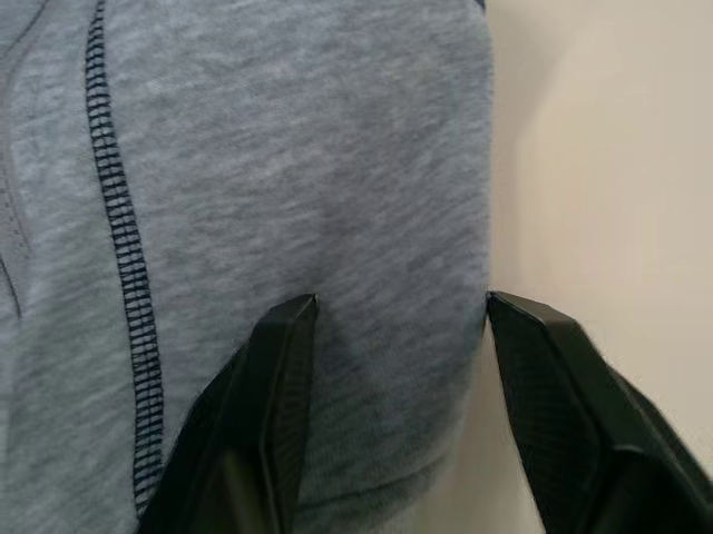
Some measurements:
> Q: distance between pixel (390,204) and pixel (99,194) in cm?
6.1 cm
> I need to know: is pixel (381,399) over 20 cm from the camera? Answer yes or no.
no
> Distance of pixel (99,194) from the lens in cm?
9.1 cm
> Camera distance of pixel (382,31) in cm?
9.4 cm
